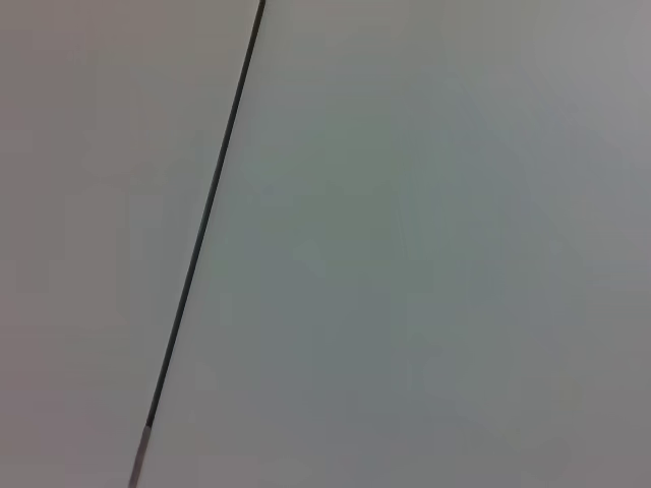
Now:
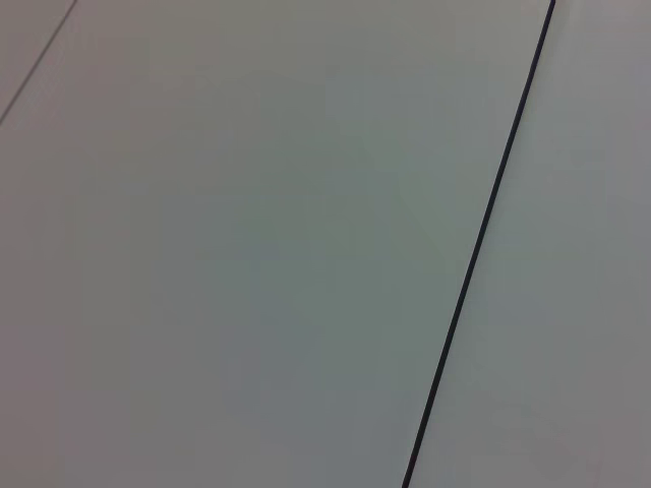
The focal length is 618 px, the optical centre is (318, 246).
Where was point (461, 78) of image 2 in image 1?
out of view
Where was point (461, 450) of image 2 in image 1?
[235, 251]
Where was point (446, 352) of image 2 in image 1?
[218, 161]
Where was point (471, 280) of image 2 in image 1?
[241, 88]
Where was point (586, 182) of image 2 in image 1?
out of view
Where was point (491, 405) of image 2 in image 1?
[263, 207]
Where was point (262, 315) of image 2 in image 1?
[16, 135]
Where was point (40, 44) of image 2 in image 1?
out of view
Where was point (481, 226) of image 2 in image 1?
[250, 31]
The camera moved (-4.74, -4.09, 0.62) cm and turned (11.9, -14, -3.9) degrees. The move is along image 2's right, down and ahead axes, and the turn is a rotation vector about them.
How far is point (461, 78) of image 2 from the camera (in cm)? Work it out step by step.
Match in image 1: out of view, so can't triangulate
Depth by eye ~ 48.3 cm
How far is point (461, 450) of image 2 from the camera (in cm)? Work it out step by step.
Match in image 1: (235, 251)
Lens distortion: small
Without the rotation = (235, 251) rotated by (-11.9, 14, 3.9) degrees = (382, 381)
Parallax in x = 382 - 461 = -79 px
Pixels from centre = 382 - 318 = 64 px
Depth = (focal length * move right - pixels from centre * move ahead) / parallax = (618 * (-4.74) - 64 * 0.62) / (-79) = (-2929.32 - 39.68) / (-79) = -2969 / (-79) = 37.6 cm
